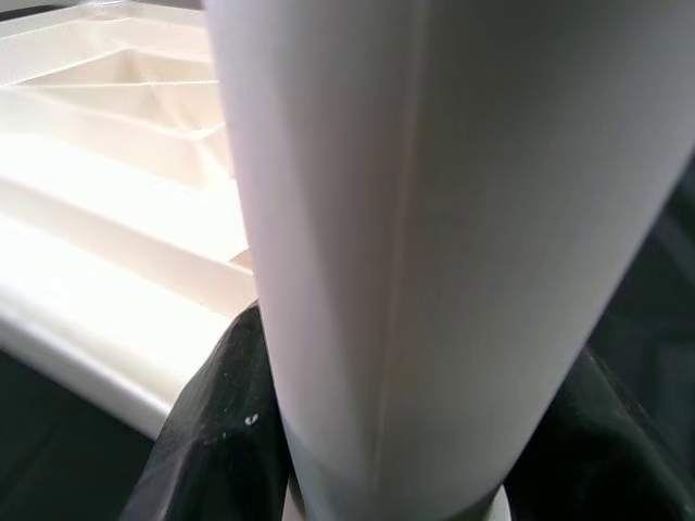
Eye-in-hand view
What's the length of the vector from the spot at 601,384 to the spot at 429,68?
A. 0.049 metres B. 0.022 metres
A. 0.049 metres
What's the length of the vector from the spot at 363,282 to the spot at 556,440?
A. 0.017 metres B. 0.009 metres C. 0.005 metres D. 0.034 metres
D. 0.034 metres
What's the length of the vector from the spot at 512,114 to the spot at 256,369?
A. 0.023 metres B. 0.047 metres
B. 0.047 metres
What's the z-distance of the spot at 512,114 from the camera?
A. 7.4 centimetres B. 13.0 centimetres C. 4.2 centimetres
C. 4.2 centimetres
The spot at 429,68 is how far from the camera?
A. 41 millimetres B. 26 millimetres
A. 41 millimetres
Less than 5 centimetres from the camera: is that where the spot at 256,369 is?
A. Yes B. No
B. No
